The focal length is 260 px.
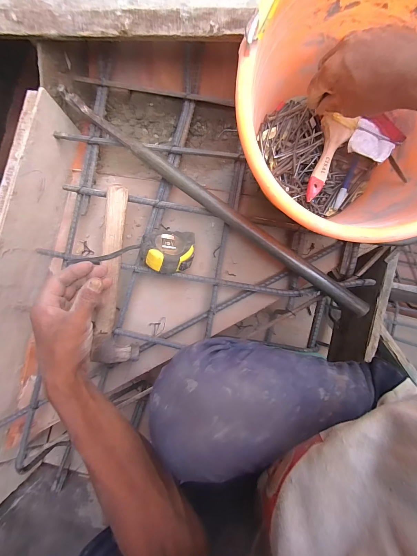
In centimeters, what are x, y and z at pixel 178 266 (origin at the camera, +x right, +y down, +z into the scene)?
(-5.1, -2.0, 43.6)

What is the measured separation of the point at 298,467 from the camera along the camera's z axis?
0.227 metres

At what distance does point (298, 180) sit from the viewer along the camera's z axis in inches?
16.55

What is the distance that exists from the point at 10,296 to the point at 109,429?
0.308 m

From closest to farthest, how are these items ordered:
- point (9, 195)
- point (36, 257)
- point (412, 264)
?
point (9, 195), point (36, 257), point (412, 264)

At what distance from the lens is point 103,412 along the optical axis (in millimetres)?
324

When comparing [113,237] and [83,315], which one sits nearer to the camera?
[83,315]

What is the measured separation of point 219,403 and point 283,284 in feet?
0.965

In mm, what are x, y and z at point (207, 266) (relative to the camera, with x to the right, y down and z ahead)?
(-2, -23, 505)

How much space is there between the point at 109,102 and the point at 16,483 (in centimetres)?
85.9

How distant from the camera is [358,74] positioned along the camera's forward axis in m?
0.269

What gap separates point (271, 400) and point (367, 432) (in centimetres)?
9.2

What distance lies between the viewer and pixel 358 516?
187mm

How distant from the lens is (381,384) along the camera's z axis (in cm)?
39.1

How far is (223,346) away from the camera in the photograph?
322mm

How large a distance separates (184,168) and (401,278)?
1.242 m

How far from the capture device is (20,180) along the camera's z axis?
41.8cm

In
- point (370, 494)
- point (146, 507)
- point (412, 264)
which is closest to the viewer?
point (370, 494)

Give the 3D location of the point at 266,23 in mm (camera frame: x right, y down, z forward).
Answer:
(53, -230, 234)

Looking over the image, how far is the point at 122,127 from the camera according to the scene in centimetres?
52.3

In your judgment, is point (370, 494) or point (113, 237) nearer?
point (370, 494)

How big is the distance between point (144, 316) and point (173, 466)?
29.3cm

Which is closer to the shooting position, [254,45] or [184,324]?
[254,45]
